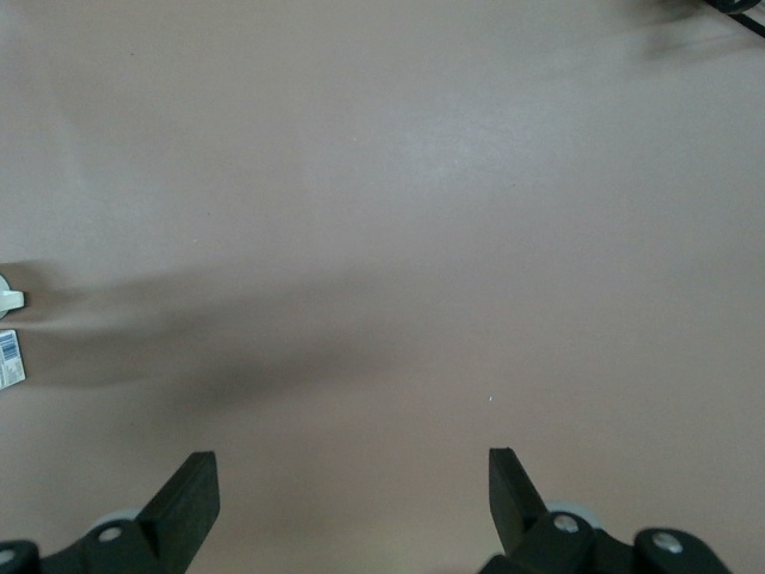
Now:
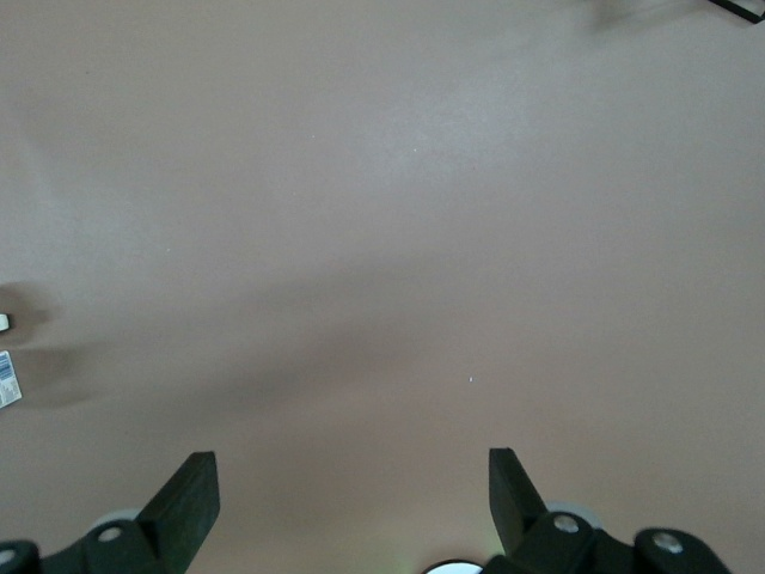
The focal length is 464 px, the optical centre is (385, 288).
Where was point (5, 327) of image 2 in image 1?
[19, 304]
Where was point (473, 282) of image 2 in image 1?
[502, 300]
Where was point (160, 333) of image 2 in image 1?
[177, 324]
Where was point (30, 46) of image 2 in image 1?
[78, 23]
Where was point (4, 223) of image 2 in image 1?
[30, 198]
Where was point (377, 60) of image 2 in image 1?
[426, 68]
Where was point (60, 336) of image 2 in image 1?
[73, 319]
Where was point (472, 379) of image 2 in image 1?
[492, 399]
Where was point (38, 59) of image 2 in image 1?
[85, 37]
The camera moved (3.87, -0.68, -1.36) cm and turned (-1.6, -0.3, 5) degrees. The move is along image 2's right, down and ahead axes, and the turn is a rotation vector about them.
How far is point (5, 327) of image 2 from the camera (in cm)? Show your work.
Match in image 1: (19, 304)
Lens distortion: small
Without the rotation = (19, 304) rotated by (1.6, 0.3, -5) degrees = (26, 323)
Disparity in x = 26 - 5 = 21 px
Pixels from centre = 26 - 385 = -359 px
Depth = (focal length × move right - pixels from centre × move ahead) / disparity = (464 × 3.87 - (-359) × (-1.36)) / 21 = (1795.68 - 488.24) / 21 = 1307.44 / 21 = 62.3 cm
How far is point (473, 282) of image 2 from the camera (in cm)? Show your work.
Match in image 1: (502, 300)
Lens distortion: small
Without the rotation = (502, 300) rotated by (1.6, 0.3, -5) degrees = (505, 277)
Disparity in x = 505 - 473 = 32 px
Pixels from centre = 505 - 385 = 120 px
Depth = (focal length × move right - pixels from centre × move ahead) / disparity = (464 × 3.87 - 120 × (-1.36)) / 32 = (1795.68 - (-163.2)) / 32 = 1958.88 / 32 = 61.2 cm
